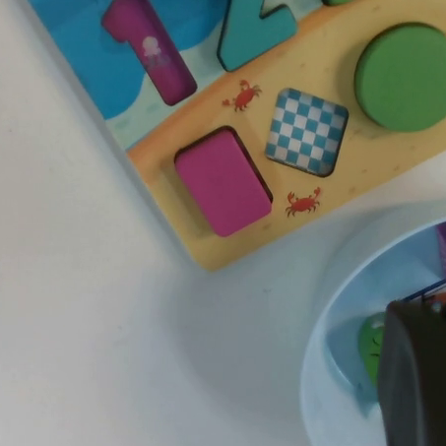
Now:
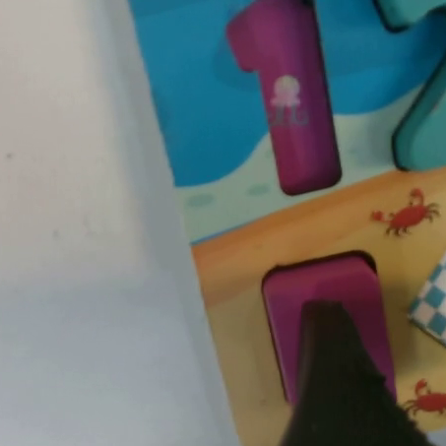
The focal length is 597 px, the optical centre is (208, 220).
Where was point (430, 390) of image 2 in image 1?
[298, 197]
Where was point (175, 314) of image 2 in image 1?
[137, 197]
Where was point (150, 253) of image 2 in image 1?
[109, 165]
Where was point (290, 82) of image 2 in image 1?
[151, 40]
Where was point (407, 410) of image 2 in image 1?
[288, 213]
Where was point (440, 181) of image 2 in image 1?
[255, 71]
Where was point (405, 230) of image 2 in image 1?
[245, 106]
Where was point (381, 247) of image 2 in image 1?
[235, 120]
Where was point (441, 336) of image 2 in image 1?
[296, 164]
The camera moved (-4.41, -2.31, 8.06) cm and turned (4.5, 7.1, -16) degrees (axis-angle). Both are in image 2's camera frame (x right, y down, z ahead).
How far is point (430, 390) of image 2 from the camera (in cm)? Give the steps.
Match in image 1: (298, 197)
Lens distortion: small
Corrected for the turn = (298, 197) rotated by (-4.5, -7.1, 16) degrees = (221, 259)
Parallax in x = 221 - 430 = -209 px
Pixels from centre = 221 - 208 = 13 px
Depth = (focal length * move right - pixels from centre * move ahead) / parallax = (597 * (-4.41) - 13 * 8.06) / (-209) = (-2632.77 - 104.78) / (-209) = -2737.55 / (-209) = 13.1 cm
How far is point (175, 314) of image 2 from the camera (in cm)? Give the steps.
Match in image 1: (137, 197)
Lens distortion: small
Corrected for the turn = (137, 197) rotated by (-4.5, -7.1, 16) degrees = (64, 214)
Parallax in x = 64 - 175 = -111 px
Pixels from centre = 64 - 208 = -144 px
Depth = (focal length * move right - pixels from centre * move ahead) / parallax = (597 * (-4.41) - (-144) * 8.06) / (-111) = (-2632.77 - (-1160.64)) / (-111) = -1472.13 / (-111) = 13.3 cm
